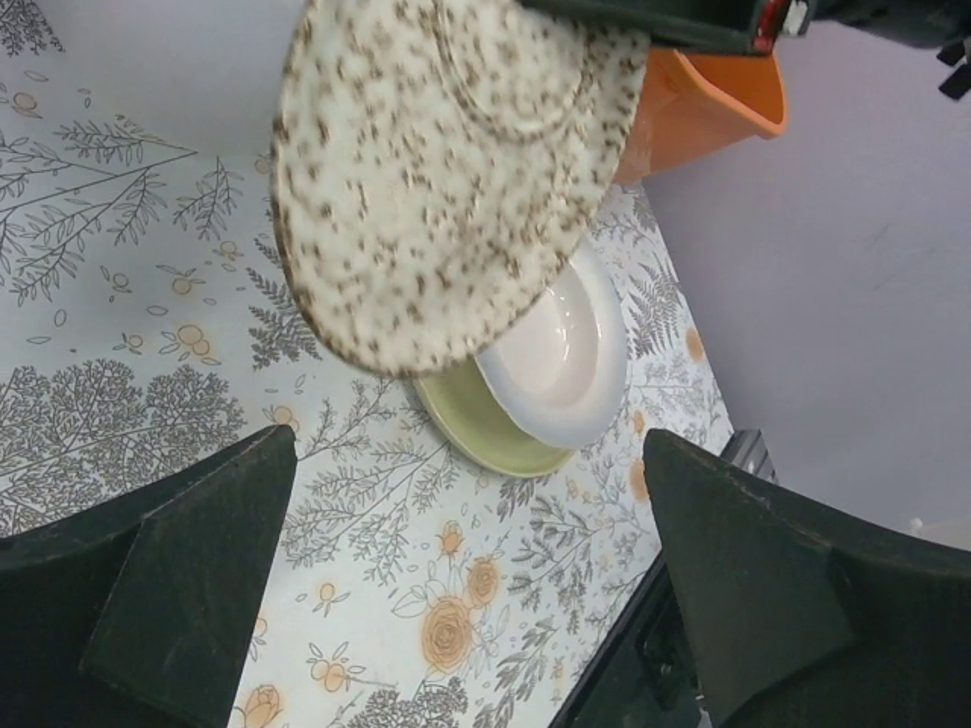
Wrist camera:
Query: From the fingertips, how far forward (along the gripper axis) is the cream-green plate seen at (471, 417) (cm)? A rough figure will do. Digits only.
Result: 14
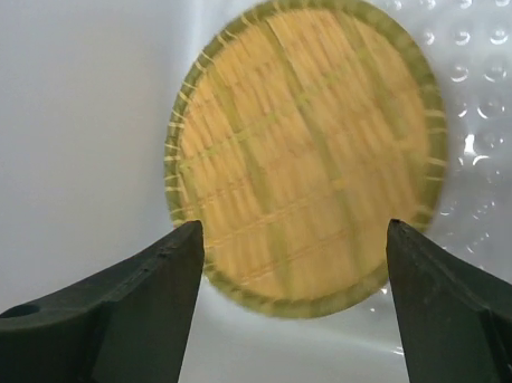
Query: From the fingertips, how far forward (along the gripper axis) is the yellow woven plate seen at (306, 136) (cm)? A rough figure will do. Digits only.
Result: 10
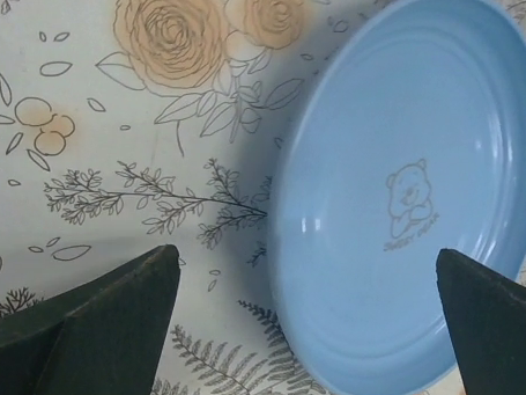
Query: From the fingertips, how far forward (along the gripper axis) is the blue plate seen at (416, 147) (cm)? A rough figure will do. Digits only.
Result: 9
